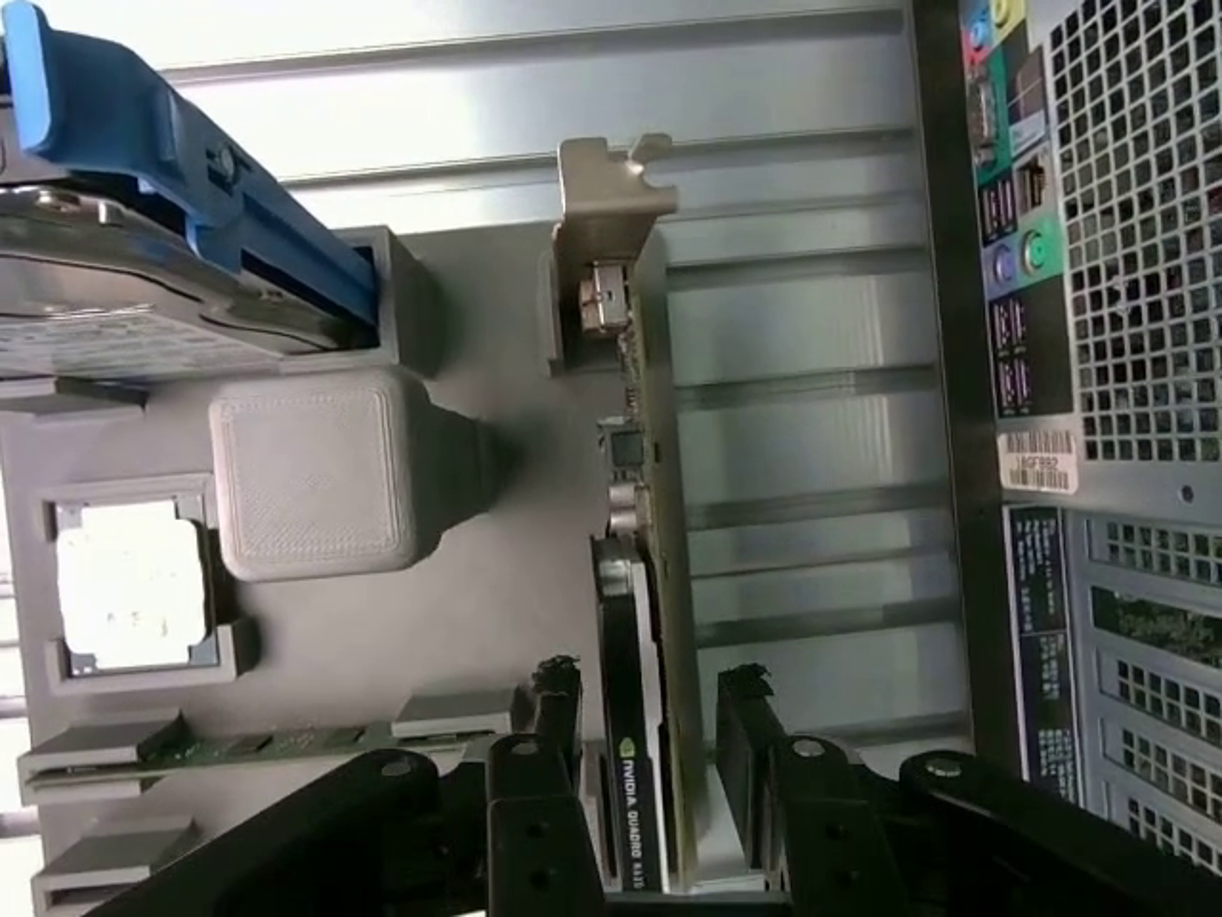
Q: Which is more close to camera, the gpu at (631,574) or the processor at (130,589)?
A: Closer: the gpu
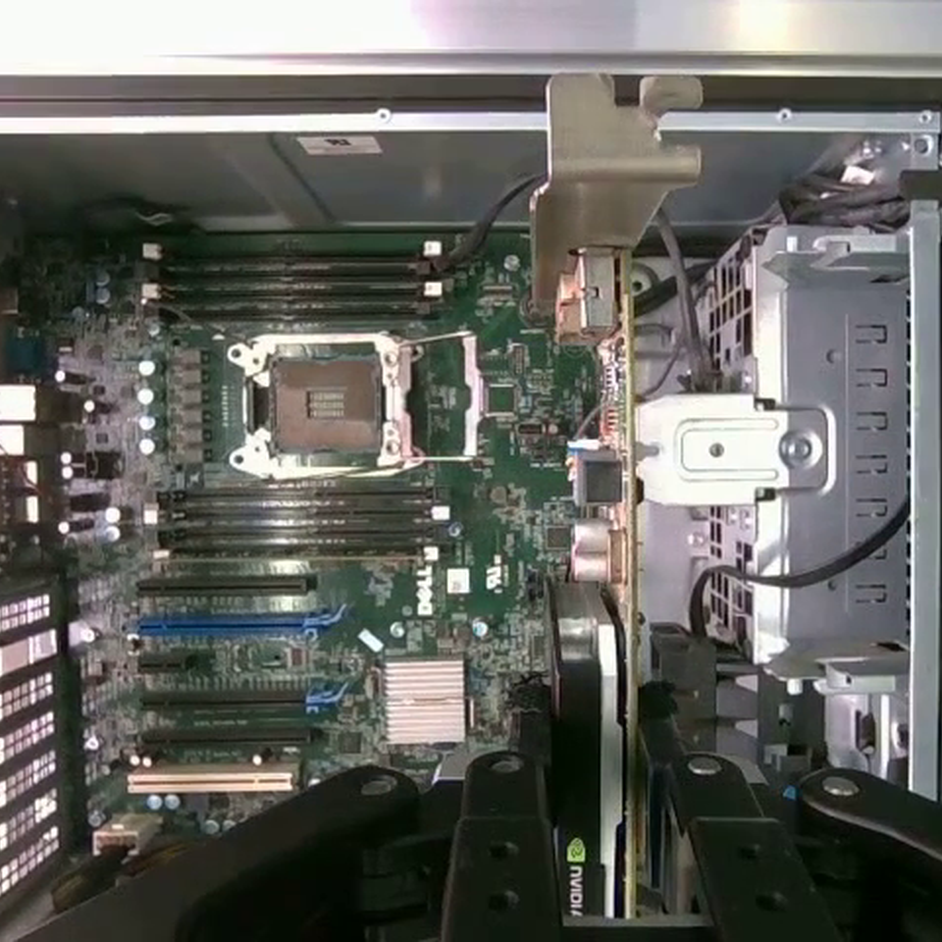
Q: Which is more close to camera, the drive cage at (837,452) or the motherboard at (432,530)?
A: Closer: the drive cage
